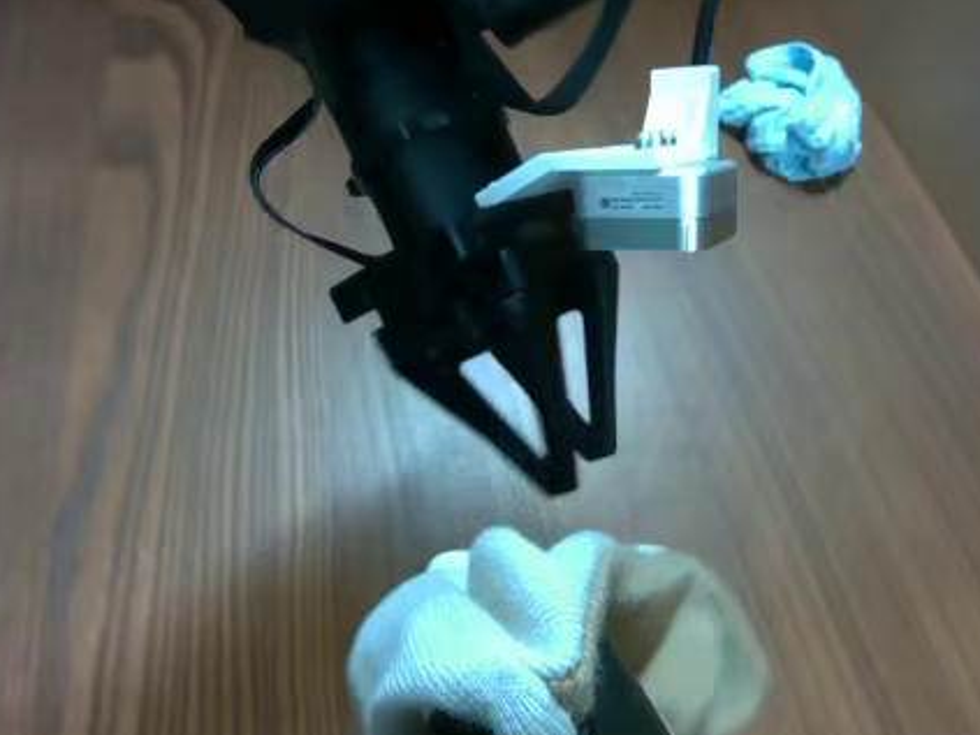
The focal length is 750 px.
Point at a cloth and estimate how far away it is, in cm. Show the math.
Position in the image: (793, 105)
Endpoints: (755, 154), (843, 71)
Size in the image = sqrt((843 - 755)^2 + (154 - 71)^2) = 121 px
Real size: about 10.4 cm
Distance = focal length * real size / size in the image = 750 * 10.4 / 121 = 64.5 cm
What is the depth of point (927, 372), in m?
0.531
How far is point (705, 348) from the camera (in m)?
0.520
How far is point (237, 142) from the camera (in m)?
0.573
